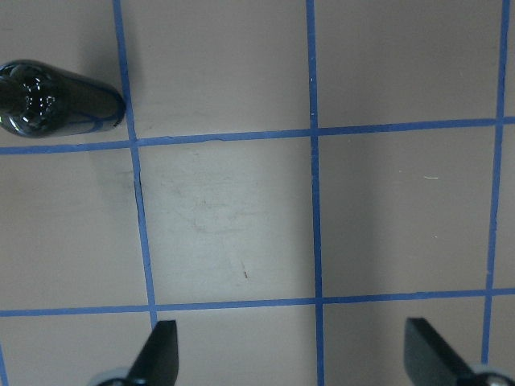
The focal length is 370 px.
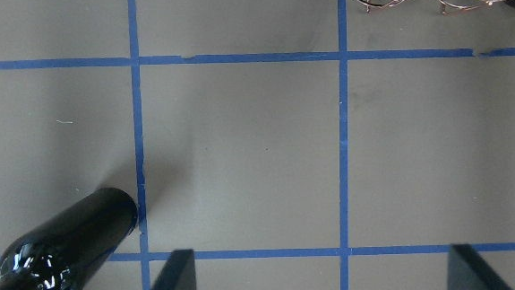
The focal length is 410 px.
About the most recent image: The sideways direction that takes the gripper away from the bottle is right.
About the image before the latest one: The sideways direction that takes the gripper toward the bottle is left.
